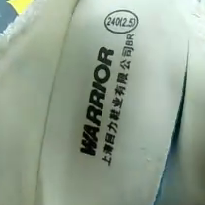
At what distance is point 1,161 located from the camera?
0.087 metres

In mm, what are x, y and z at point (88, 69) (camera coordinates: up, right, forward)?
(17, -7, 103)

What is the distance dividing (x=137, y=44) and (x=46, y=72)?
4.8cm

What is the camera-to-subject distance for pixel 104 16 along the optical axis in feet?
0.323

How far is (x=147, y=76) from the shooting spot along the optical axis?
0.090 m

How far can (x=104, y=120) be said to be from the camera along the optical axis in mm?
99

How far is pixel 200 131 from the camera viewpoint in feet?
0.242

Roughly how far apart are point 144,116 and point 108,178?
0.114ft

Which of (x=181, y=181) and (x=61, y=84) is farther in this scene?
(x=61, y=84)

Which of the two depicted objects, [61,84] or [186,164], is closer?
[186,164]

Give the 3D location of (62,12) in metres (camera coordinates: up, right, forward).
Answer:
(0.048, -0.021, 0.102)

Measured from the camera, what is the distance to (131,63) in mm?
93

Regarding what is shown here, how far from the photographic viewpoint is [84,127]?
0.339ft

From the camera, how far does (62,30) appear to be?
106 mm

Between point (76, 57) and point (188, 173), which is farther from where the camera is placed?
point (76, 57)

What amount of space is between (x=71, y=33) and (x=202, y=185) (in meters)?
0.096

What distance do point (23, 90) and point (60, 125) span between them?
2.8 centimetres
